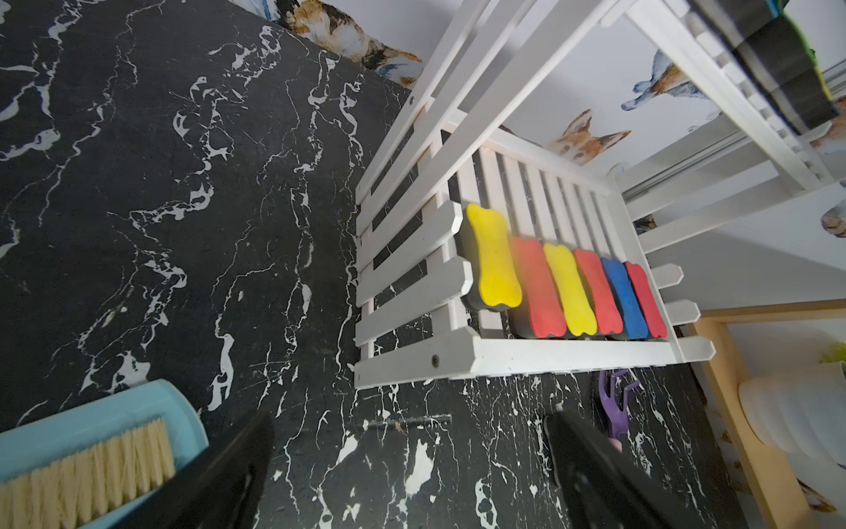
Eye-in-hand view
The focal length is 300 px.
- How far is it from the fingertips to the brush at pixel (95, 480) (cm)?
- approx. 21.7 cm
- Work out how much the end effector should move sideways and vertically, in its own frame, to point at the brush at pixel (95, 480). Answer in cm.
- 18.9 cm left; 10.1 cm down
